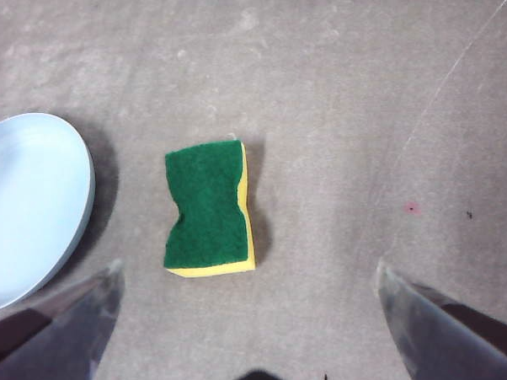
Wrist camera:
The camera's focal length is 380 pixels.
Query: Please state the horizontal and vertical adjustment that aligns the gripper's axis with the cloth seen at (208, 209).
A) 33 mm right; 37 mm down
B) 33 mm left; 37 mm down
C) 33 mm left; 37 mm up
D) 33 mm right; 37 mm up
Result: B
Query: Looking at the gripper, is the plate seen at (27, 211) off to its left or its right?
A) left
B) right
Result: A
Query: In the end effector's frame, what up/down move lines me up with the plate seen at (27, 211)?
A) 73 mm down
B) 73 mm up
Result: A
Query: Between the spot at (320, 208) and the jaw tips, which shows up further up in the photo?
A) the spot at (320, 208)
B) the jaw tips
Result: A
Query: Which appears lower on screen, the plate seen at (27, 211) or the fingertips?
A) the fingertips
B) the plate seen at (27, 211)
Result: A
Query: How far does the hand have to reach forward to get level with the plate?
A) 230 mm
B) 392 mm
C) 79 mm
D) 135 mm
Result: A
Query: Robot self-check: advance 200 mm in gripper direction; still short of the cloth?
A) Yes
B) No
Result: B
